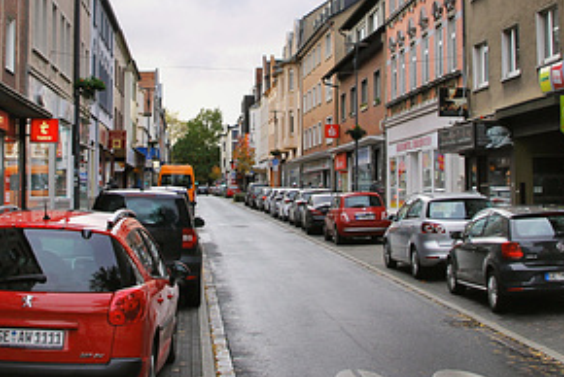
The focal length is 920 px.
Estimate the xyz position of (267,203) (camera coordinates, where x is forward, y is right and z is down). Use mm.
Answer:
(54338, -868, 818)

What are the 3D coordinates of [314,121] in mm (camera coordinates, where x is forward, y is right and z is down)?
(65664, 2286, -4817)

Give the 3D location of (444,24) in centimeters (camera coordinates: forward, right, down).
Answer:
(3162, 561, -568)

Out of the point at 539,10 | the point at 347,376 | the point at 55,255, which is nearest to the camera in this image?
the point at 55,255

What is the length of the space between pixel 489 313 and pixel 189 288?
14.1 ft

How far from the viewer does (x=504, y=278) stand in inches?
509

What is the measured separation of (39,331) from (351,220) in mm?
21878

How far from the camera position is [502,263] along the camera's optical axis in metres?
13.0

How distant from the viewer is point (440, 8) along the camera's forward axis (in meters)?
31.9

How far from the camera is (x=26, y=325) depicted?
21.3 feet

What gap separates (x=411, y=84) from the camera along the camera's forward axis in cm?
3618

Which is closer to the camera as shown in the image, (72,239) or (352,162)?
(72,239)

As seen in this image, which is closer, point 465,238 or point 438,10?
point 465,238

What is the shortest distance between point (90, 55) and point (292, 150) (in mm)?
35314

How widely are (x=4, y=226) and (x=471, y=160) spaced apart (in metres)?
23.4

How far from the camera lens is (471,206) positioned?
18.2 m

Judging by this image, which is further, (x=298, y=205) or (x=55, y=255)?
(x=298, y=205)

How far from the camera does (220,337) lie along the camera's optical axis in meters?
11.1

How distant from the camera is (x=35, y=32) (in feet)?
94.9

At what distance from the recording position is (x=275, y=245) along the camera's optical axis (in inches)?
1078

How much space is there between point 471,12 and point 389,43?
12.1m

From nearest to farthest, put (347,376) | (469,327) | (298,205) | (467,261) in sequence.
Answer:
(347,376) < (469,327) < (467,261) < (298,205)

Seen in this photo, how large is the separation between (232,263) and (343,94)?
33871mm
